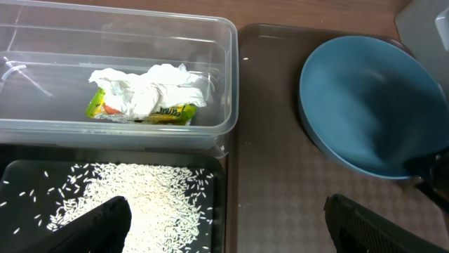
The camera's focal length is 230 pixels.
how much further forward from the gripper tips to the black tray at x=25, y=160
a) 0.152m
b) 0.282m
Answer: a
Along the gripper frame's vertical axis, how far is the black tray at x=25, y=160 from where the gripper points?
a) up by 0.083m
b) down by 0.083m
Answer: b
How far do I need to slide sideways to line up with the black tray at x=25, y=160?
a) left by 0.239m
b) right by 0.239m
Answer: a
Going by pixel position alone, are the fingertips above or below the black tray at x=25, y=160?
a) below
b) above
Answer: a
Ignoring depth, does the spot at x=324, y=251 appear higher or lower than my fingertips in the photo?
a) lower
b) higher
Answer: a
